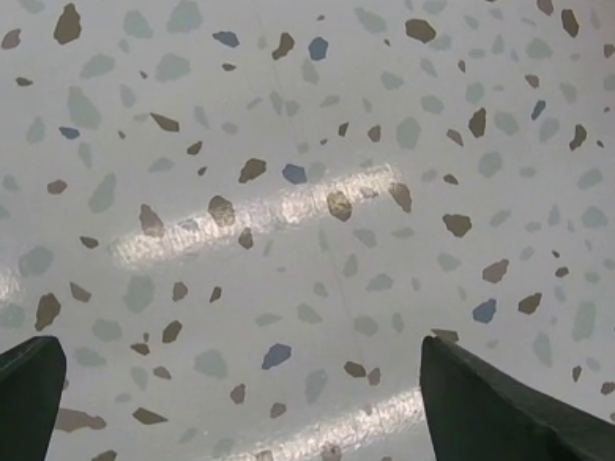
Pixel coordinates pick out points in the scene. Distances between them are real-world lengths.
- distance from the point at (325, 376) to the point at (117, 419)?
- The point at (117, 419) lies at a distance from the point at (325, 376) of about 118 mm.
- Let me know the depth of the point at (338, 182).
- The camera sees the point at (338, 182) at a depth of 374 mm.
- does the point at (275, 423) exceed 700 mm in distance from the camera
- No
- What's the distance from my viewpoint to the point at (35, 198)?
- The estimated depth of the point at (35, 198) from the camera is 328 mm.
